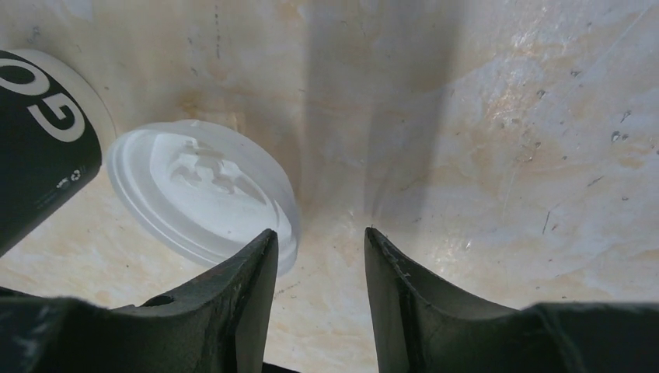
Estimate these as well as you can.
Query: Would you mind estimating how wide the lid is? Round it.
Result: The physical width of the lid comes out to 8 cm.
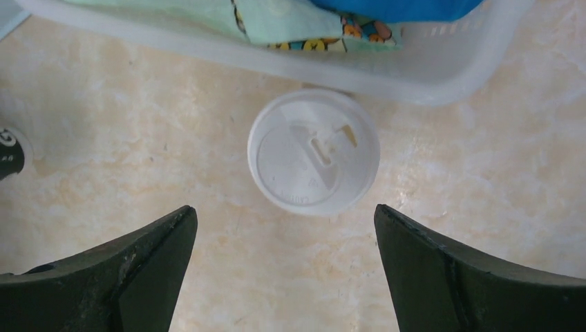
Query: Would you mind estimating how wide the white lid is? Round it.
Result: The physical width of the white lid comes out to 9 cm.
